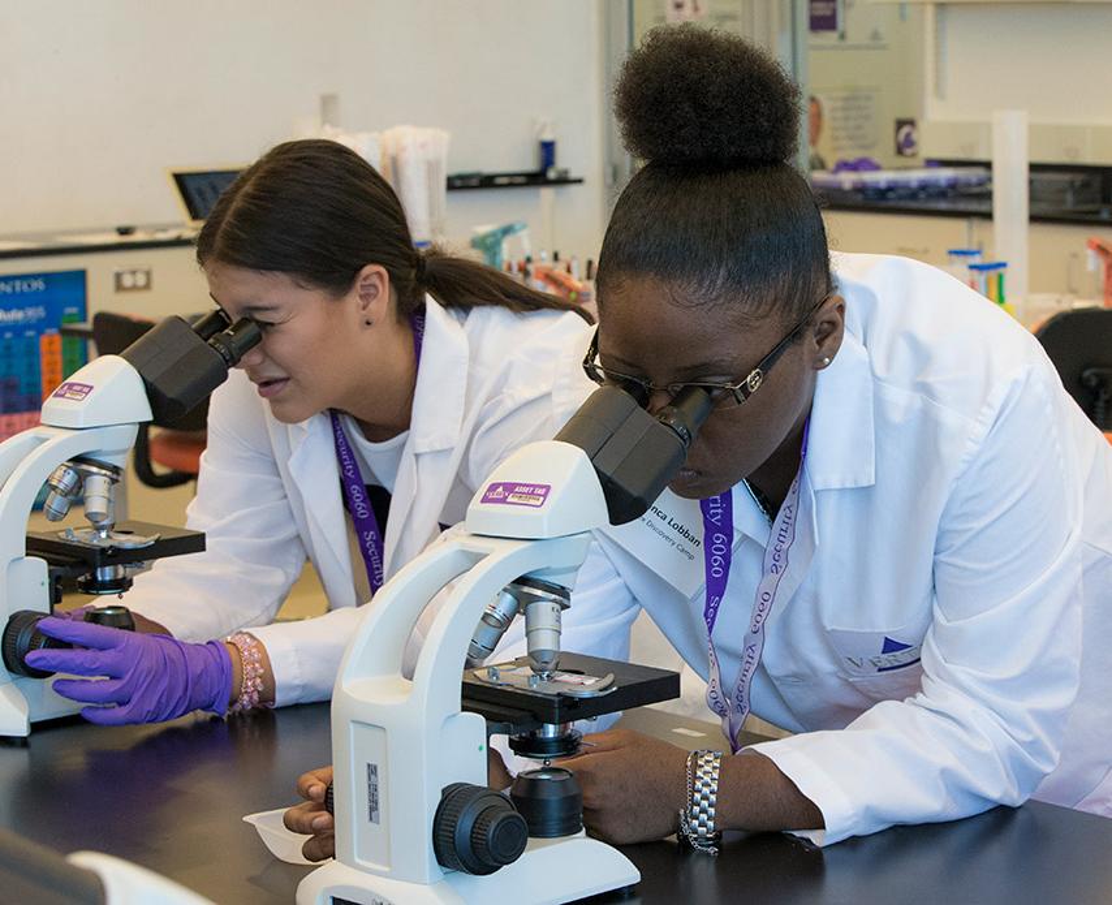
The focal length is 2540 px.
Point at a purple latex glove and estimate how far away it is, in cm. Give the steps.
Pixel: (134, 672)
Endpoints: (27, 654), (231, 688)
Span in pixels = √((231 - 27)² + (688 - 654)²) = 207 px
Physical span ≈ 17.0 cm
Distance from the camera = focal length × physical span / span in pixels = 2540 × 17.0 / 207 = 208.6 cm
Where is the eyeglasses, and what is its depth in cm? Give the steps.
Pixel: (675, 389)
Endpoints: (591, 379), (813, 317)
Span in pixels = √((813 - 591)² + (379 - 317)²) = 230 px
Physical span ≈ 16.6 cm
Distance from the camera = focal length × physical span / span in pixels = 2540 × 16.6 / 230 = 183.3 cm
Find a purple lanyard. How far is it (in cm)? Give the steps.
Pixel: (759, 606)
Endpoints: (731, 749), (804, 429)
Span in pixels = √((804 - 731)² + (749 - 429)²) = 328 px
Physical span ≈ 26.2 cm
Distance from the camera = focal length × physical span / span in pixels = 2540 × 26.2 / 328 = 202.9 cm
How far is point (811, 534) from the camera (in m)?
1.979
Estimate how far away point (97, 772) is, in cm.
203.2
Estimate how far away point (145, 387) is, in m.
2.150
